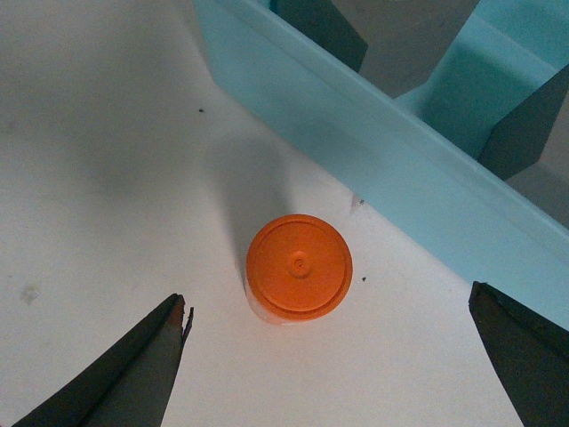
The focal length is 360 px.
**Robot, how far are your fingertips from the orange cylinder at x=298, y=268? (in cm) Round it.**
5

